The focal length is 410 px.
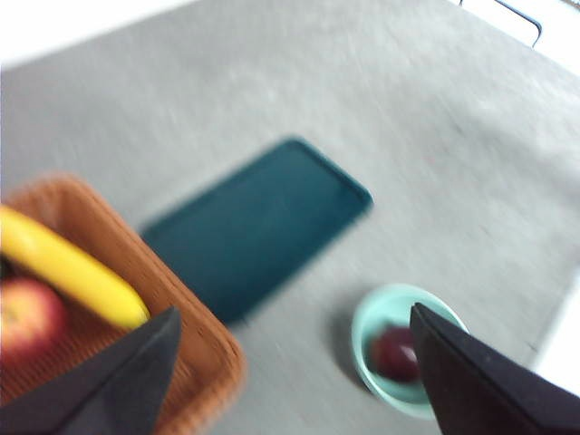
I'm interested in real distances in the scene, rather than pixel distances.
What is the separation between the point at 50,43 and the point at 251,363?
566 mm

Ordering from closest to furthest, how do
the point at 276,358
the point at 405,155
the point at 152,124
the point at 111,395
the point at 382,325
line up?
the point at 111,395
the point at 276,358
the point at 382,325
the point at 152,124
the point at 405,155

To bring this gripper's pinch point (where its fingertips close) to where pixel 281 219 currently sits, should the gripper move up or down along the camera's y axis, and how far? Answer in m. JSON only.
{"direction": "up", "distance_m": 0.028}

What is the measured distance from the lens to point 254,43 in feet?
2.38

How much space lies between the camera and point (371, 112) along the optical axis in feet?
2.20

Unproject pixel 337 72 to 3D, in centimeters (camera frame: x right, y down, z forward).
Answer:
(7.0, -25.2, 71.6)

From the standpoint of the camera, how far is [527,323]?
19.48 inches

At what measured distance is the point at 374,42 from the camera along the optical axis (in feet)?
2.59

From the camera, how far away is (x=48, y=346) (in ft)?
1.13

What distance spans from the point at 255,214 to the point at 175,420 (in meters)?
0.25

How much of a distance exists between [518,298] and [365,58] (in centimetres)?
48.4

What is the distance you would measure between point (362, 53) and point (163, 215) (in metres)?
0.49

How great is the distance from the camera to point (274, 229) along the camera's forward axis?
0.51m

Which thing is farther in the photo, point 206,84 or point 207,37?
point 207,37

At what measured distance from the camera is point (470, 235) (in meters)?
0.56

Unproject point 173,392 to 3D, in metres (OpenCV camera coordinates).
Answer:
(-0.114, 0.162, 0.382)

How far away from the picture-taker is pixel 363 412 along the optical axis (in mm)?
411

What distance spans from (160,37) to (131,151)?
260 millimetres

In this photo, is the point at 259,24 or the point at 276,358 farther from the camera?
the point at 259,24

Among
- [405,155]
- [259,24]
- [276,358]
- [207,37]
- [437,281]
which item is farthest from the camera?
[259,24]

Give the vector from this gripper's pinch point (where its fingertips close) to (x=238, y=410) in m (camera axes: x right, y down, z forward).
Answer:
(-0.056, 0.153, 0.268)

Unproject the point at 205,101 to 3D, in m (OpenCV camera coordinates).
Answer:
(-0.138, -0.175, 0.622)

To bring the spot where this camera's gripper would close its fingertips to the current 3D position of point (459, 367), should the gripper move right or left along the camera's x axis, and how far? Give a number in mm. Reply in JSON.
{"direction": "right", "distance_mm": 35}

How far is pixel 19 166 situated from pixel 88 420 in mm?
530

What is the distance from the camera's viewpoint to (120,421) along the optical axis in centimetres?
9.0

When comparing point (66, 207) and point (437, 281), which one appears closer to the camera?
point (66, 207)

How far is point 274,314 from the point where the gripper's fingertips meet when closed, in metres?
0.34
